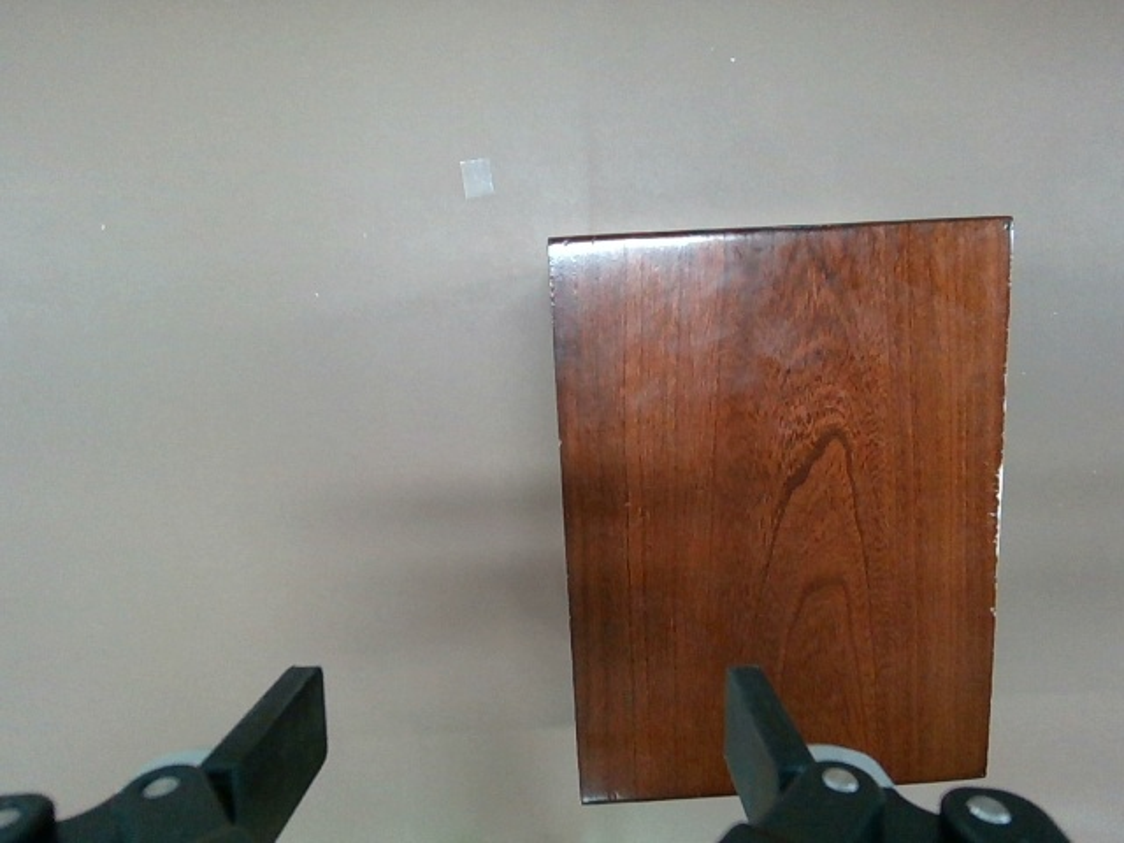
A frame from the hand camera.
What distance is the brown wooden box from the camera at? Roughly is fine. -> 385mm
